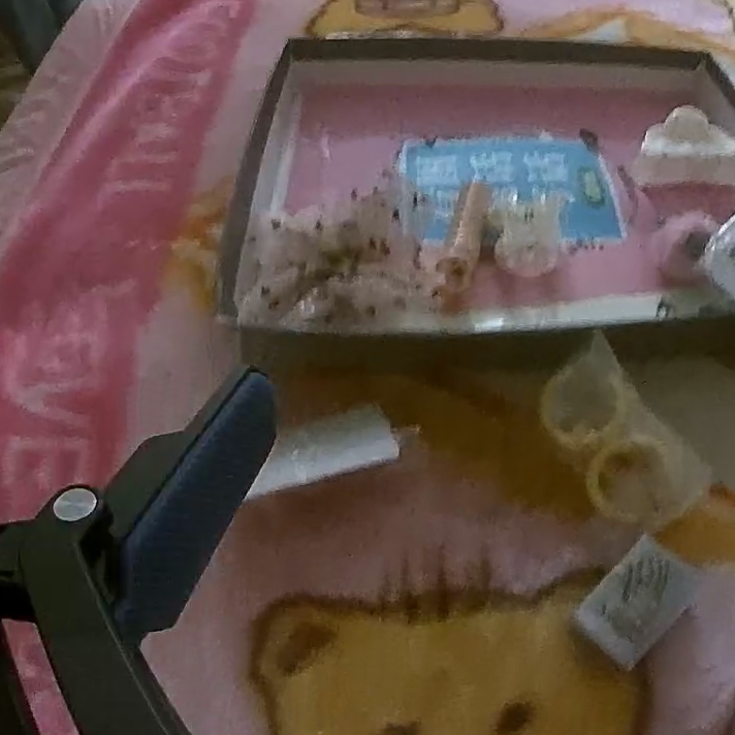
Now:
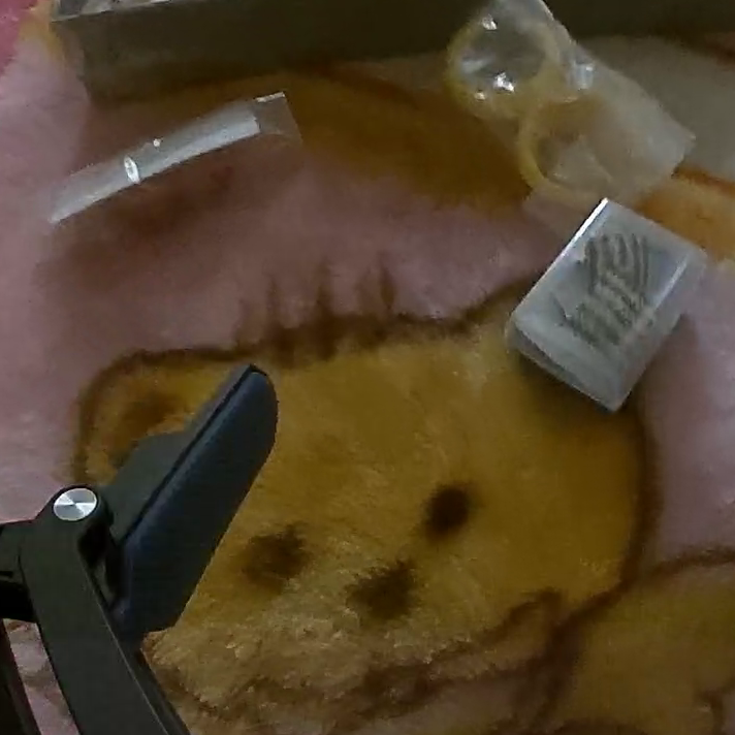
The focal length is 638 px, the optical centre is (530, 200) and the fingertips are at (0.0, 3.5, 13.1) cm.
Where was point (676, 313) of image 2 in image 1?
[682, 607]
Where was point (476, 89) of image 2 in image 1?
[561, 430]
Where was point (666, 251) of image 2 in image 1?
[681, 571]
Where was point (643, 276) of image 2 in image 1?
[662, 588]
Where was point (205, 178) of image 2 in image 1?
[355, 480]
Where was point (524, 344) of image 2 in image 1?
[577, 625]
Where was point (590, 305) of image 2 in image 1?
[622, 608]
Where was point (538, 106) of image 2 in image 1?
[605, 452]
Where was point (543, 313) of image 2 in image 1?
[592, 610]
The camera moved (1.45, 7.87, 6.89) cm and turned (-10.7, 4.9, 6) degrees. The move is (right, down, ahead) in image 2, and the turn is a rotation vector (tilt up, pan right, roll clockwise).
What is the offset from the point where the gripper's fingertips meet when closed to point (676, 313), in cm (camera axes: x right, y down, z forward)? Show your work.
In image 1: (682, 607)
Lens distortion: too large to triangulate
Depth by eye ≈ 15.3 cm
Right of the camera = (x - centre x) × depth / focal length = (676 - 530) × 15.3 / 638 = 3.5 cm
Down from the camera = (y - centre y) × depth / focal length = (313 - 200) × 15.3 / 638 = 2.7 cm
From the fingertips = (right, down, depth) - fingertips = (3.5, 2.7, 15.3) - (0.0, 3.5, 13.1) = (3.5, -0.8, 2.2) cm
Between the fingers? no
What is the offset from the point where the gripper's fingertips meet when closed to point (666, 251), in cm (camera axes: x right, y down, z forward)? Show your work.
In image 1: (681, 571)
Lens distortion: too large to triangulate
Depth by eye ≈ 15.5 cm
Right of the camera = (x - centre x) × depth / focal length = (666 - 530) × 15.5 / 638 = 3.3 cm
Down from the camera = (y - centre y) × depth / focal length = (251 - 200) × 15.5 / 638 = 1.2 cm
From the fingertips = (right, down, depth) - fingertips = (3.3, 1.2, 15.5) - (0.0, 3.5, 13.1) = (3.3, -2.3, 2.4) cm
Between the fingers? no
